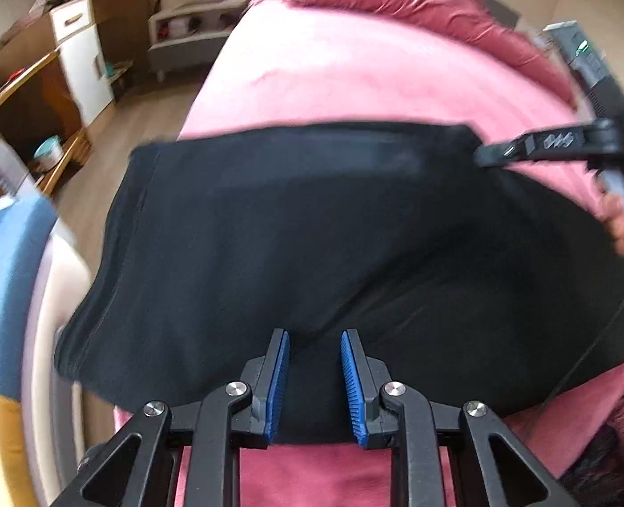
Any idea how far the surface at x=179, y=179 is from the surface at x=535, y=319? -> roughly 25.5 cm
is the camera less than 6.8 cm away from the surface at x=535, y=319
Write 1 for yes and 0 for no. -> 0
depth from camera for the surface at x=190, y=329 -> roughly 11.7 cm
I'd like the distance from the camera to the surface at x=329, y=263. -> roughly 13.7 cm
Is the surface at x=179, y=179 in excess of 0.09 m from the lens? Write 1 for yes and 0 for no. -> 1
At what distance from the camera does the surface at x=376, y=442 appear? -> roughly 6.2 cm
